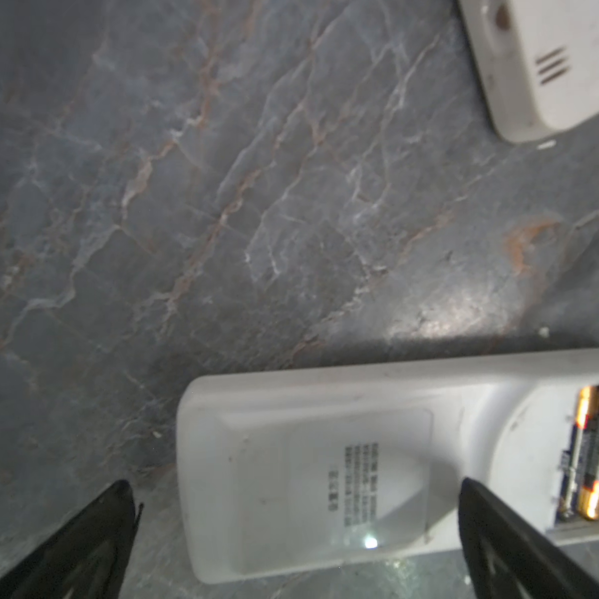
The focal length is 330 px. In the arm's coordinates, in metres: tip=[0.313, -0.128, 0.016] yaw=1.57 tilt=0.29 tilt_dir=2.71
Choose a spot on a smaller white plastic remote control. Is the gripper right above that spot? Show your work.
Smaller white plastic remote control: pixel (316, 441)
Spot straight below the gripper: (295, 498)
Error right in the image ≈ 0.005 m
Error up in the image ≈ 0.020 m
Image right, in the arm's axes = (cos(yaw), sin(yaw)) = (cos(1.57), sin(1.57)) = (0.001, 1.000)
Image up, in the arm's axes = (-sin(yaw), cos(yaw)) = (-1.000, 0.001)
Move = error right × image right + error up × image up = 0.005 × (0.001, 1.000) + 0.020 × (-1.000, 0.001) = (-0.020, 0.005) m
Goal = tip + move = (0.313, -0.128) + (-0.020, 0.005) = (0.293, -0.123) m
Length of the move = √((-0.020)² + 0.005²) = 0.021 m
Lined up (within 0.02 m)? 0.021 ≥ 0.02, so no
